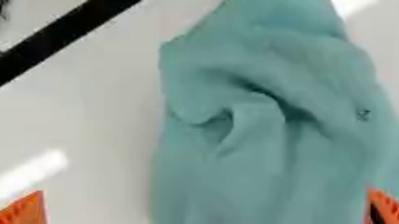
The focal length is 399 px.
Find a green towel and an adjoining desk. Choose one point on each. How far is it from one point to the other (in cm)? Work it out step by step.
Green towel: pixel (276, 147), depth ≈ 27.8 cm
Adjoining desk: pixel (26, 5), depth ≈ 38.2 cm
Offset in the image plane ≈ 25.3 cm
Depth offset = 38.2 − 27.8 = 10.4 cm
Total distance = √(offset in the image plane² + depth offset²) = √(25.3² + 10.4²) = 27.4 cm
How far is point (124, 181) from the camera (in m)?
0.336
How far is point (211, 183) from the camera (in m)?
0.277
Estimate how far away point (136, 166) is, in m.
0.337
